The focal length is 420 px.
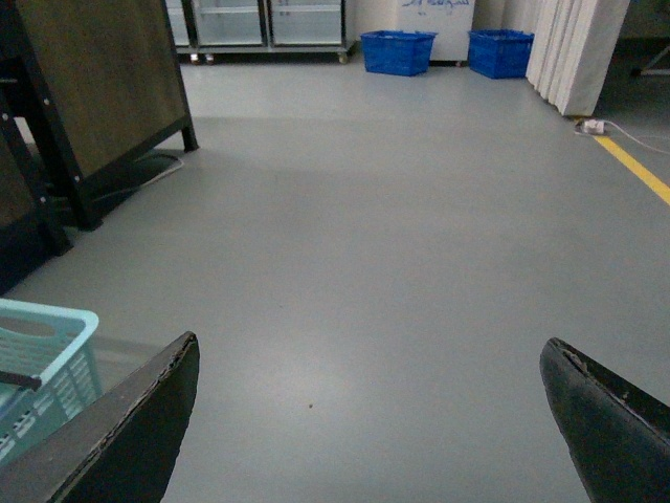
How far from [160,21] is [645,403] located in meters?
1.844

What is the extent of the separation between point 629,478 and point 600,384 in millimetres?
16

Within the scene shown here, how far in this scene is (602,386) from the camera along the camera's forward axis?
0.080 m

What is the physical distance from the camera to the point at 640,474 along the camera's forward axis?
0.234 feet

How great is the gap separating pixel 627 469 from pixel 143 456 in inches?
3.43

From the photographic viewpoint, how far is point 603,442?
3.12 inches

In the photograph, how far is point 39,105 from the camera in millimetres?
1024

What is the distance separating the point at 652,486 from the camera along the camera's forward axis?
69 mm

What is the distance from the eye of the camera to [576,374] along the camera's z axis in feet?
0.281

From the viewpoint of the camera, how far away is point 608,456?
78 mm

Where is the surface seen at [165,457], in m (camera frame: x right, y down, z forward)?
(-0.034, 0.040, 0.083)

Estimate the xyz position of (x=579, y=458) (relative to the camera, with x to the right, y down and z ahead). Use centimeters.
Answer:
(5.1, 4.2, 8.6)

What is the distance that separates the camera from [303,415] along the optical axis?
2.236 ft

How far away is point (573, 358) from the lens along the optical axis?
8.9 centimetres

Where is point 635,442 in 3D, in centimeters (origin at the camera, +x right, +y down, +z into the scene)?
(5.2, 3.2, 7.2)
